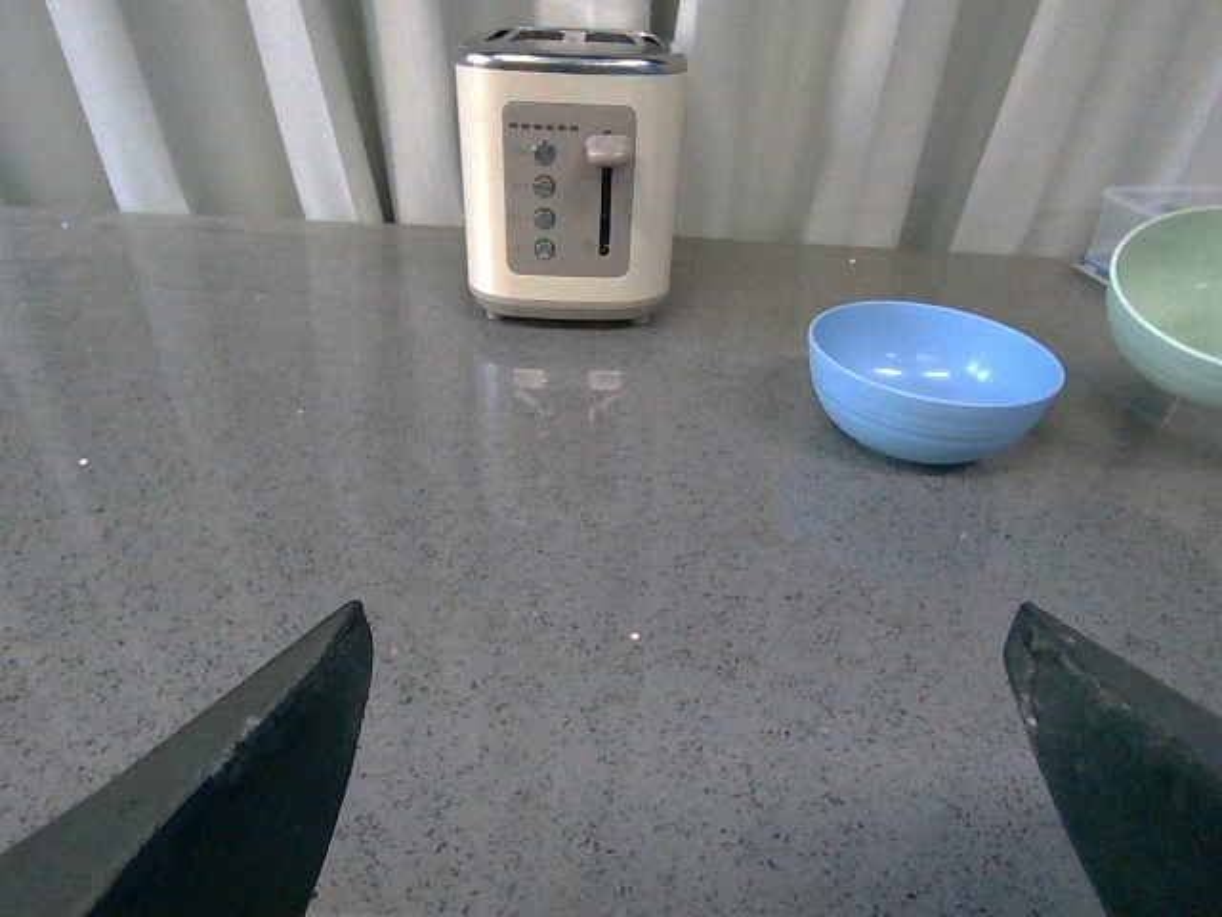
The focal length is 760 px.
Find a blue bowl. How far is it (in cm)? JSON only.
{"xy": [957, 383], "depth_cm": 46.5}
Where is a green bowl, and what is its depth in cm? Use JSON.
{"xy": [1165, 295], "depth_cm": 45.0}
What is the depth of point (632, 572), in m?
0.335
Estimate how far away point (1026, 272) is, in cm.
73.6
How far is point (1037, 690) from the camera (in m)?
0.094
